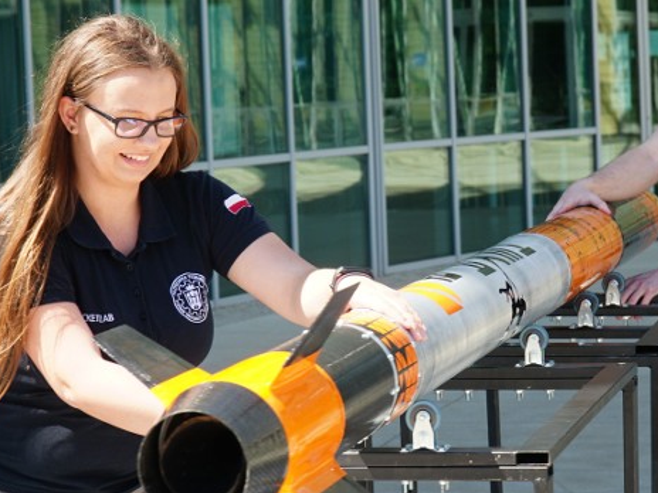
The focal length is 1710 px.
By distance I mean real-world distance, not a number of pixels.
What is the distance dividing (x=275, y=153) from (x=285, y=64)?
2.56 feet

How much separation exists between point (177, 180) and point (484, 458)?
79cm

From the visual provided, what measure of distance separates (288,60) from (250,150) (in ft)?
2.99

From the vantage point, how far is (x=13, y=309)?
114 inches

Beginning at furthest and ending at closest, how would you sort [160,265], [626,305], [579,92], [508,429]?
[579,92] → [508,429] → [626,305] → [160,265]

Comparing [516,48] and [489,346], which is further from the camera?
[516,48]

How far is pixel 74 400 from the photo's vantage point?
276 cm

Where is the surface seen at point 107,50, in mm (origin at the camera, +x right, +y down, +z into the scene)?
(-375, -332, 2932)

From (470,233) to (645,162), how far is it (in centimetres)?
1106

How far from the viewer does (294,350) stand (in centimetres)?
249

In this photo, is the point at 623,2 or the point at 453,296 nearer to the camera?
the point at 453,296

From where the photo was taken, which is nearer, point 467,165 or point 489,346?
point 489,346

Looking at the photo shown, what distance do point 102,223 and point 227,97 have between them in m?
10.8

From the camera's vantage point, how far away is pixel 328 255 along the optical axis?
570 inches

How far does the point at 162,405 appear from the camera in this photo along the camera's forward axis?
2.54 m

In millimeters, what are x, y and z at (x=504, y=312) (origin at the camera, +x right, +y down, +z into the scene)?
(362, 136, 3533)

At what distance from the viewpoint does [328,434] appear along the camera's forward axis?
8.32 ft

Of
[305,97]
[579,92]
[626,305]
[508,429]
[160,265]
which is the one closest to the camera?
[160,265]

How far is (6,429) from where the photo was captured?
3047 mm

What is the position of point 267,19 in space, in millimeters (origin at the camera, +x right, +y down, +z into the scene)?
(-507, -1879, 14244)

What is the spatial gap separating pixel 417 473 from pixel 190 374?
1.71 feet

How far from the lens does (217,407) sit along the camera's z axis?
233cm

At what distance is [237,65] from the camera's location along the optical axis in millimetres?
13979
